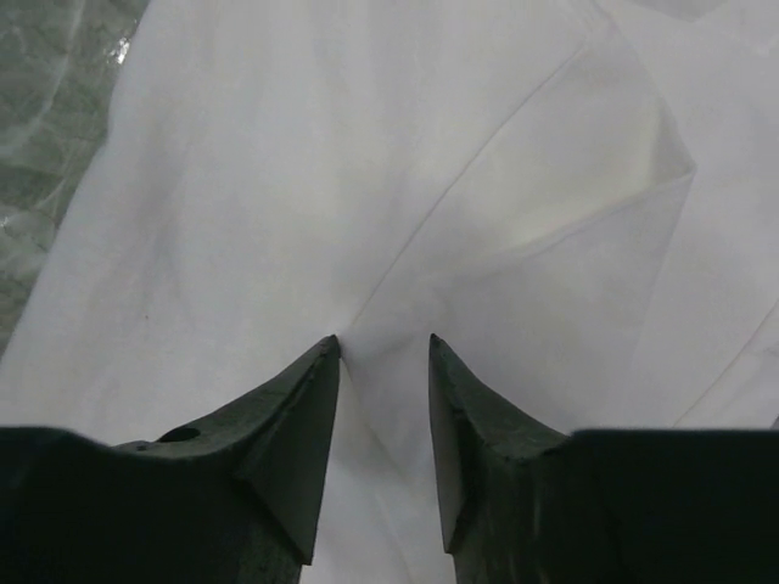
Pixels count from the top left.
Q: Looking at the image, how far left or right of the fingertips is the white cloth seen at column 377, row 173?
A: left 2 millimetres
Q: What is the projected distance from the fingertips to the white cloth seen at column 377, row 173 along the approach direction?
A: approximately 51 millimetres
